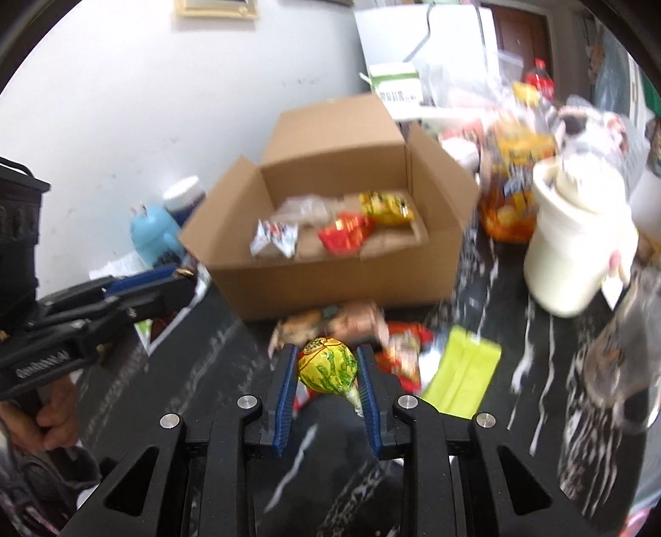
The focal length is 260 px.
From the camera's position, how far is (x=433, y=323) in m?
0.234

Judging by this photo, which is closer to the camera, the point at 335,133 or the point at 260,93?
the point at 335,133

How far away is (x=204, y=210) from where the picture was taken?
0.848ft

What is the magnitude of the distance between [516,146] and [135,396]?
0.524 meters

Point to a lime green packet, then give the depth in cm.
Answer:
(464, 371), 18.5 cm

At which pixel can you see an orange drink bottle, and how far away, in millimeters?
[513, 181], 226 millimeters

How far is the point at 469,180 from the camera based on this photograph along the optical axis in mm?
187

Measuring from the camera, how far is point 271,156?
1.315ft

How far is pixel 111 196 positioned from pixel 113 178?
31 mm

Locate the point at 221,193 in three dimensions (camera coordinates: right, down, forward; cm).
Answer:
(-13.3, -9.4, 29.3)

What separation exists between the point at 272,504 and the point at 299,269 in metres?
0.200

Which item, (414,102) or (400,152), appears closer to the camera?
(400,152)

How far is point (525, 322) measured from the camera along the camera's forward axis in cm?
20.6

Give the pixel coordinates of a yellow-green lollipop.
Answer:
[329,366]

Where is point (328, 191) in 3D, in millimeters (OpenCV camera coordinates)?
(-3, -127, 420)

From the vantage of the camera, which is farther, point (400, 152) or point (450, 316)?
point (400, 152)

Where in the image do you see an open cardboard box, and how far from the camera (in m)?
(333, 138), 0.391 m

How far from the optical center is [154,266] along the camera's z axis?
1.125ft

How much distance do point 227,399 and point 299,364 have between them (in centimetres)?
16.0

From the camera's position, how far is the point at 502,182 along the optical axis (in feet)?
0.776

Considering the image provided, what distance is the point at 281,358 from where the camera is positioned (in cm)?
10.2
